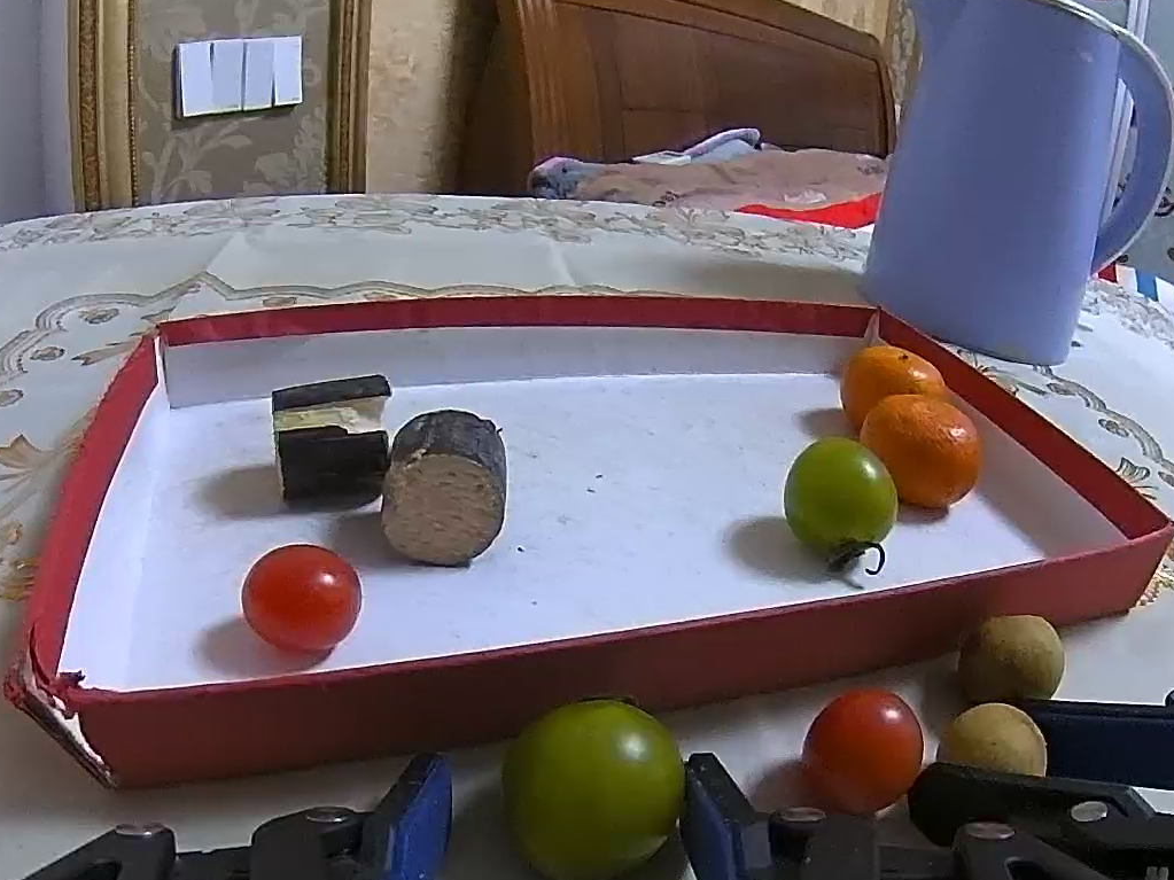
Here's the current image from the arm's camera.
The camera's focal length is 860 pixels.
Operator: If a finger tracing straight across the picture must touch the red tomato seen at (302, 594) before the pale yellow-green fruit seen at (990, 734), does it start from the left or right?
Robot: Left.
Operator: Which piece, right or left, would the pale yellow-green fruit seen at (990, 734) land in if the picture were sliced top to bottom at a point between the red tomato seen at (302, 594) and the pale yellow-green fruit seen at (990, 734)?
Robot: Right.
